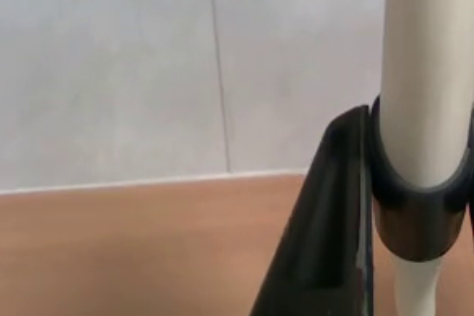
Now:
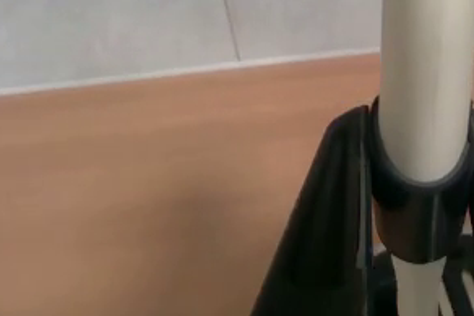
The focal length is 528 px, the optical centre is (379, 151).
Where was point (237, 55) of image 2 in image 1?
[228, 168]
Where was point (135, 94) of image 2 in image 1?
[133, 200]
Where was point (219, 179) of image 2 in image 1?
[213, 285]
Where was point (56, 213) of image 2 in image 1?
[57, 314]
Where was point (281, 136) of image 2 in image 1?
[269, 246]
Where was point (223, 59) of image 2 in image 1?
[214, 168]
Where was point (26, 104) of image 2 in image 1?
[28, 204]
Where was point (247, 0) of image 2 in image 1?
[243, 120]
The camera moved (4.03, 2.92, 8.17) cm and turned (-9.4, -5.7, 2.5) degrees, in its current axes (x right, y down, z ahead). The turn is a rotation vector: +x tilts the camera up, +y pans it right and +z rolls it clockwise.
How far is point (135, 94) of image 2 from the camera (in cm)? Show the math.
In image 1: (133, 200)
Lens distortion: small
With the camera's turn undone = (133, 200) rotated by (9.4, 5.7, -2.5) degrees = (195, 122)
Parallax in x = 195 - 135 = 60 px
Pixels from centre = 195 - 379 = -184 px
Depth = (focal length × move right - pixels from centre × move ahead) / parallax = (528 × 4.03 - (-184) × 8.17) / 60 = (2127.84 - (-1503.28)) / 60 = 3631.12 / 60 = 60.5 cm
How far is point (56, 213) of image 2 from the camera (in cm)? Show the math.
In image 1: (57, 314)
Lens distortion: too large to triangulate
Estimated depth ≈ 49.1 cm
